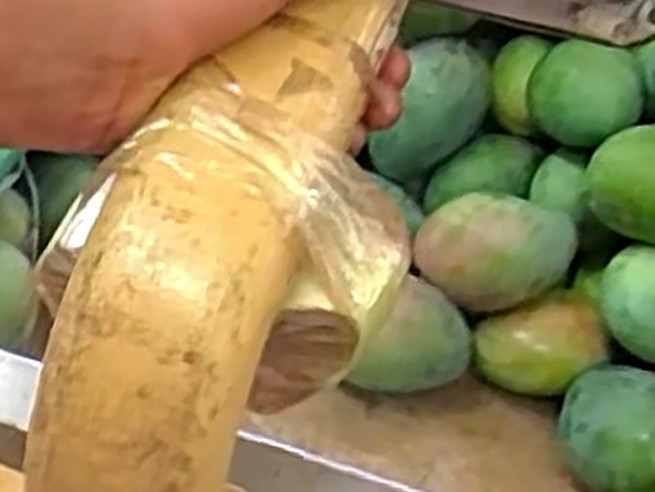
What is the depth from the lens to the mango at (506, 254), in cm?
95.8
